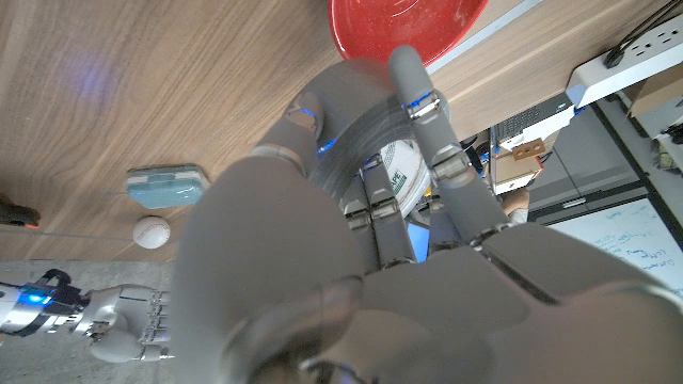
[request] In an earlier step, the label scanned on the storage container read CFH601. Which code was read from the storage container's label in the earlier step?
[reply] The code read from the label was CFH601.
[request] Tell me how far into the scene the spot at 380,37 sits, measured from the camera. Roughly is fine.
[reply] 279 millimeters or so.
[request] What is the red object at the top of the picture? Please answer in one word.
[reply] Bowl
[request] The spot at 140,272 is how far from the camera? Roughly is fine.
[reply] Somewhere near 870 millimeters.
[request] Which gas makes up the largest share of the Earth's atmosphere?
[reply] Nitrogen makes up the largest share of the Earth's atmosphere.
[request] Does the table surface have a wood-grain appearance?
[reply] Yes, it does.
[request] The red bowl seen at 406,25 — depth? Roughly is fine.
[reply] Approximately 278 millimeters.
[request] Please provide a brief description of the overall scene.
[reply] A grey robotic hand holds a roll of grey tape above a wooden table. Several objects rest on the table, and a second robotic hand is visible at the lower left. Office items and a whiteboard with writing appear in the background on the right.
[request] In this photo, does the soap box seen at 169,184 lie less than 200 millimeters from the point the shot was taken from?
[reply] no
